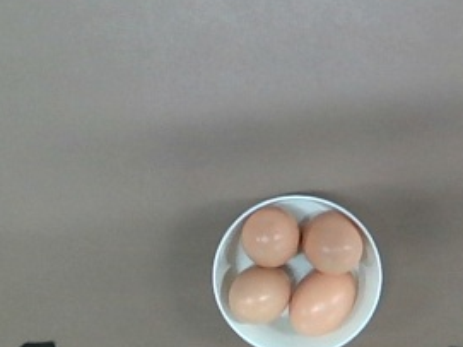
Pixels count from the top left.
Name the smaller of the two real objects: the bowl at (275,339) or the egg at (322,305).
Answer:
egg
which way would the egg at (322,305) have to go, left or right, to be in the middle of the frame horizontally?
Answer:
left
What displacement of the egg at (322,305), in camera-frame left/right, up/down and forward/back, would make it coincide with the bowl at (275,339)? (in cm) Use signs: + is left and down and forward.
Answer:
[3.3, 3.0, 1.6]
